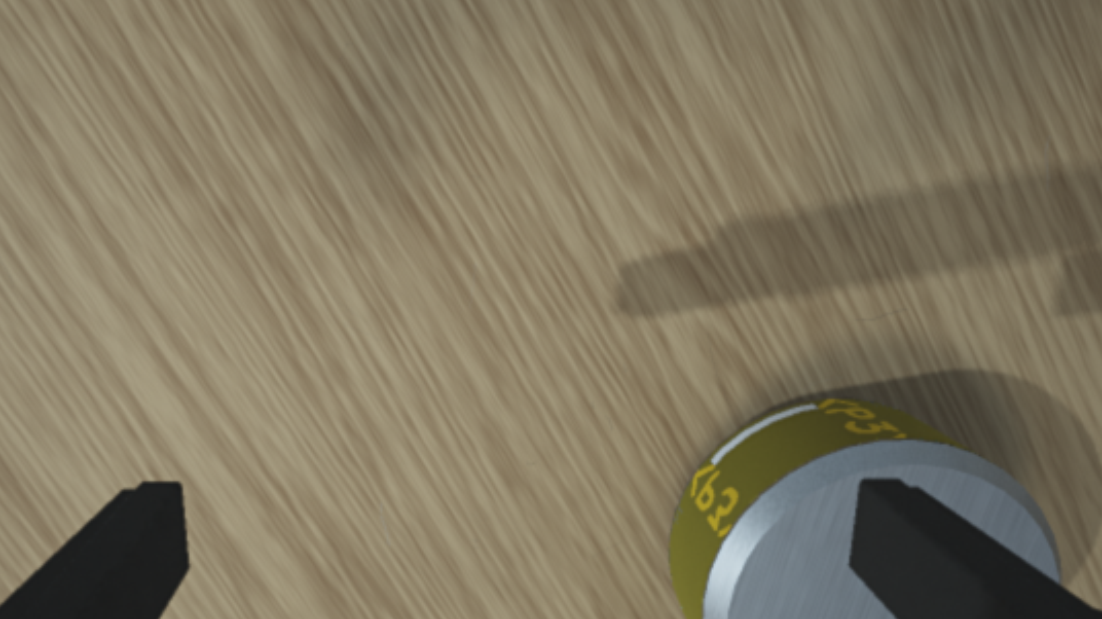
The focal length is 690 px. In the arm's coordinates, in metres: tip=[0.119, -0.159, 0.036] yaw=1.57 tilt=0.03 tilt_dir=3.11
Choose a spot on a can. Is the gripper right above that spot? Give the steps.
Can: pixel (798, 517)
Going straight down, the gripper lands at: (490, 356)
Gap right in the image ≈ 0.068 m
Gap up in the image ≈ -0.027 m
Image right, in the arm's axes = (cos(yaw), sin(yaw)) = (cos(1.57), sin(1.57)) = (0.001, 1.000)
Image up, in the arm's axes = (-sin(yaw), cos(yaw)) = (-1.000, 0.001)
Move = gap right × image right + gap up × image up = 0.068 × (0.001, 1.000) + (-0.027) × (-1.000, 0.001) = (0.027, 0.068) m
Goal = tip + move = (0.119, -0.159) + (0.027, 0.068) = (0.146, -0.091) m
Length of the move = √(0.027² + 0.068²) = 0.073 m
Lined up (within 0.02 m)? 0.073 ≥ 0.02, so no
